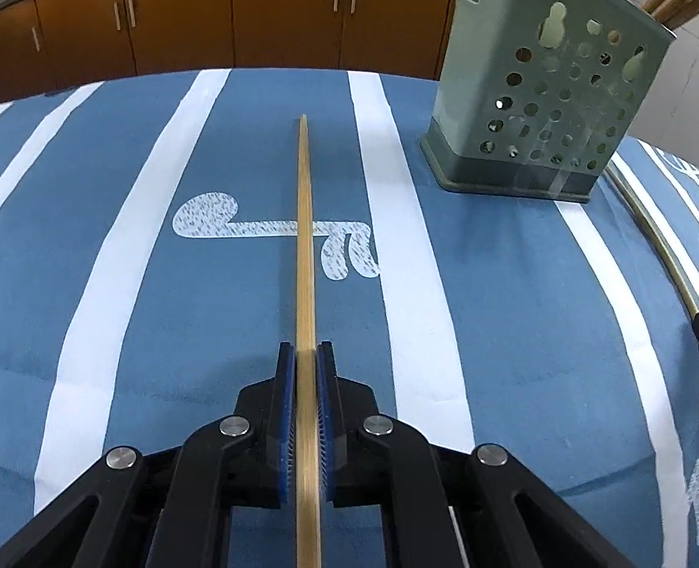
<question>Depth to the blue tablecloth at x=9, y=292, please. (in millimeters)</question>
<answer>The camera is 122 millimeters from the blue tablecloth at x=9, y=292.</answer>
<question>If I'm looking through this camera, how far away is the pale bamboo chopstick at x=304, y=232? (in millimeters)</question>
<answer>Around 162 millimeters.</answer>
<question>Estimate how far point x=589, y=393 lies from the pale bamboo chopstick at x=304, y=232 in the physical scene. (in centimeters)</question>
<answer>Around 15.2 centimeters.</answer>
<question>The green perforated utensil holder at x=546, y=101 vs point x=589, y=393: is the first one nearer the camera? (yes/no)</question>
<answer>no</answer>
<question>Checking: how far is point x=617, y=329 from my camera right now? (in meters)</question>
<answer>It's about 0.159 meters away.</answer>
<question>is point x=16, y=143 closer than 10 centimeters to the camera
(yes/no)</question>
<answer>no</answer>
